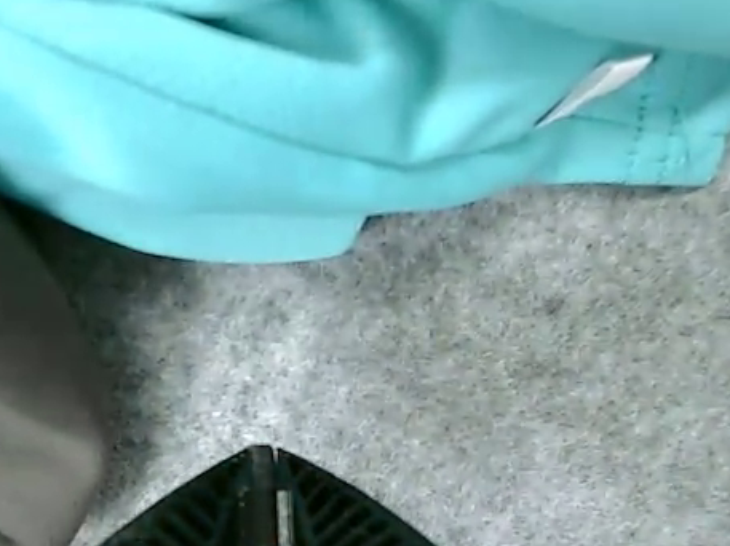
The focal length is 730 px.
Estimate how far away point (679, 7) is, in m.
0.091
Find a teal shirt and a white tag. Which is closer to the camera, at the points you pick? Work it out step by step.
Teal shirt: at (195, 117), depth ≈ 8.4 cm
White tag: at (614, 74), depth ≈ 11.2 cm
Compare the depths: 8.4 < 11.2
Closer to the camera: teal shirt
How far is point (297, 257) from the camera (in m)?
0.124
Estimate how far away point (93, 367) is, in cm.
12.9
